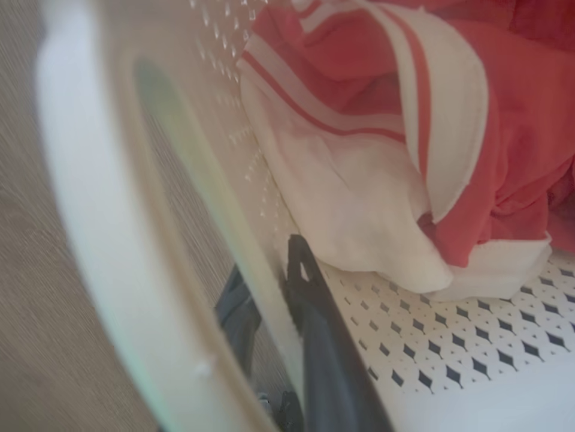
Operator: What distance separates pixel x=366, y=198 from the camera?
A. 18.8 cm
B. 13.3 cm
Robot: B.
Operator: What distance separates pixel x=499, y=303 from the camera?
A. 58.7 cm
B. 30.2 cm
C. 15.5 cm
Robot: C.
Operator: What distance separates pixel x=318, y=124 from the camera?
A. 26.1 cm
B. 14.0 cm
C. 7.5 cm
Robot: B.
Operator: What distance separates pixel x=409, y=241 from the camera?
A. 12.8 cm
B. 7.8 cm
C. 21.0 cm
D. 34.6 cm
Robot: A.
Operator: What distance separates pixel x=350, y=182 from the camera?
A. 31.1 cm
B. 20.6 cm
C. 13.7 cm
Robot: C.
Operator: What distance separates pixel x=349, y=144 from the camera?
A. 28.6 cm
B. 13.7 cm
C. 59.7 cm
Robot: B.
